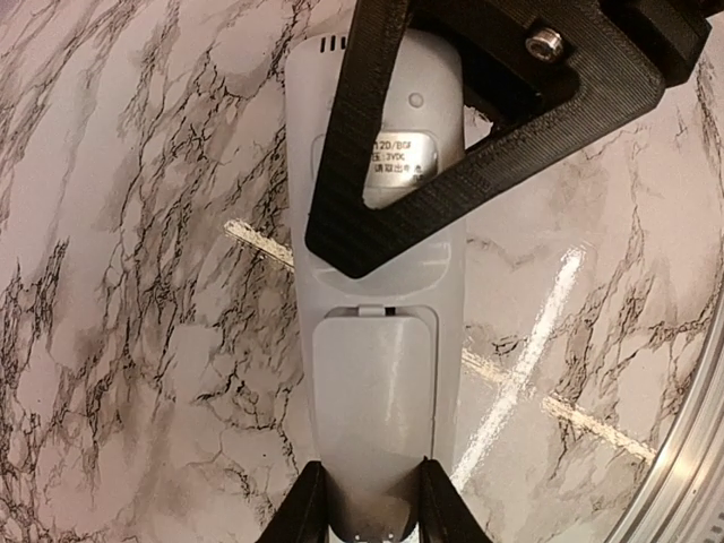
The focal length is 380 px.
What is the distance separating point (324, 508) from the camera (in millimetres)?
83

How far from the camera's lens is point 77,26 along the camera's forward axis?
0.206 metres

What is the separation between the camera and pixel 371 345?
8.3 cm

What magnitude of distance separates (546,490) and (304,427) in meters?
0.134

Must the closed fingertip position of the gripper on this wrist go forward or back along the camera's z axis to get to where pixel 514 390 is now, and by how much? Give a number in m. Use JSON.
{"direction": "forward", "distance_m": 0.081}

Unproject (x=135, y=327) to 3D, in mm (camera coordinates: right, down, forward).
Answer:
(-129, 26, 183)

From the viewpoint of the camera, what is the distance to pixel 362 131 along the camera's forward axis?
71 mm

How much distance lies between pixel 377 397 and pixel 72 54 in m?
0.336

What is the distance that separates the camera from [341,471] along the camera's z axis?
8.5cm

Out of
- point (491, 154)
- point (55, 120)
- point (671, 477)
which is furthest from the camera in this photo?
point (55, 120)

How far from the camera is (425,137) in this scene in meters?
0.079

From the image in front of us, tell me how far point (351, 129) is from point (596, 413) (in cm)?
19.0

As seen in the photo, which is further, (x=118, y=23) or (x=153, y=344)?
(x=118, y=23)

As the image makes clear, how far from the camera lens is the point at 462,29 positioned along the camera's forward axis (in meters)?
0.067

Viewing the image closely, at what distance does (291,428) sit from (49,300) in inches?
7.02

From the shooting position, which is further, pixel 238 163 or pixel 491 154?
pixel 238 163

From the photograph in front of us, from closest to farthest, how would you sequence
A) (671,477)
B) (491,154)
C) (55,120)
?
(491,154) < (671,477) < (55,120)

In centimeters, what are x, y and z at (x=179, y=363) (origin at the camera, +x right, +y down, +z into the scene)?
(-9.9, 4.4, 18.1)

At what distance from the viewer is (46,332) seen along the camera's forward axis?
0.185m

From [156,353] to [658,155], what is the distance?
317 mm

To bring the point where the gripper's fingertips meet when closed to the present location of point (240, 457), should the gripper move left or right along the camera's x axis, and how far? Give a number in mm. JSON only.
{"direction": "left", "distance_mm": 67}

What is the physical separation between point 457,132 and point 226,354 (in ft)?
0.498

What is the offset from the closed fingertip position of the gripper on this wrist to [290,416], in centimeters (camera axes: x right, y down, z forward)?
(-4.0, 1.4, 8.4)

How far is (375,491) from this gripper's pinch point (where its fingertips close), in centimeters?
0.9

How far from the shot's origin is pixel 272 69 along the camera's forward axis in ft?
0.633

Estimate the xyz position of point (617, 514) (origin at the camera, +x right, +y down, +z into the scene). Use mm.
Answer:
(148, 140, 165)

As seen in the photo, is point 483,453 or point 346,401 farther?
point 483,453
